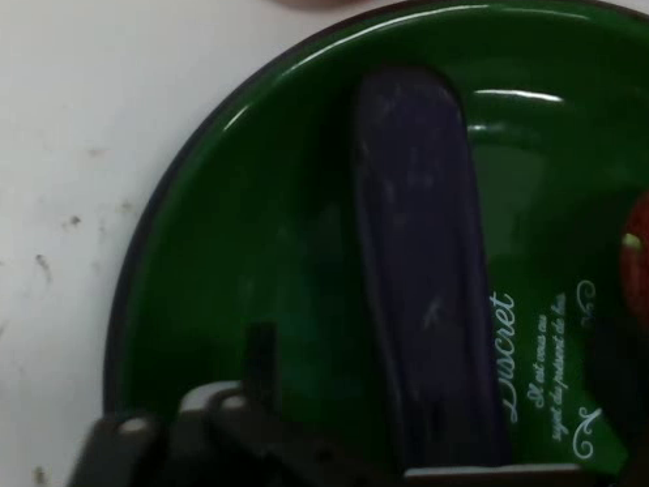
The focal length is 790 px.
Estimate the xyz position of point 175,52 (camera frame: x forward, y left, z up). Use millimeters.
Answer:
(270, 51, 65)

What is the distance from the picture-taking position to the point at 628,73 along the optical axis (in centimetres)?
24.9

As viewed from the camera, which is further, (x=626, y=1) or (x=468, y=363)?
(x=626, y=1)

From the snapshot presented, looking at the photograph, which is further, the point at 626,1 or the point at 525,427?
the point at 626,1

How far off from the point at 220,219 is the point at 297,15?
86 millimetres

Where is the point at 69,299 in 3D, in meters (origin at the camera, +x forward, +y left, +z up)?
(0.241, 0.078, -0.017)

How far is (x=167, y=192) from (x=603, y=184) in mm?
137

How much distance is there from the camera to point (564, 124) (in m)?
0.258

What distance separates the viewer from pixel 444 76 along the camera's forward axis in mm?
233

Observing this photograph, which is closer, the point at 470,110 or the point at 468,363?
the point at 468,363

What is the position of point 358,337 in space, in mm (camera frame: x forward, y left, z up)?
(239, -10, -29)

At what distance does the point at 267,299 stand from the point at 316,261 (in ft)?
0.064

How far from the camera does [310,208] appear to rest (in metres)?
0.247

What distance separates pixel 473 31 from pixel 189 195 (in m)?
0.099

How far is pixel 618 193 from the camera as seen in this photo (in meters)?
0.255

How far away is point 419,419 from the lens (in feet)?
0.658

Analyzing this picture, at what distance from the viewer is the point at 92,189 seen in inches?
9.94

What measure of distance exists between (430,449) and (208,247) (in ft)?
0.287

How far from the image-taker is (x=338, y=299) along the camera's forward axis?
24.2 cm

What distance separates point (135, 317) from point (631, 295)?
13.5 centimetres

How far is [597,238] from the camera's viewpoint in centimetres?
25.1
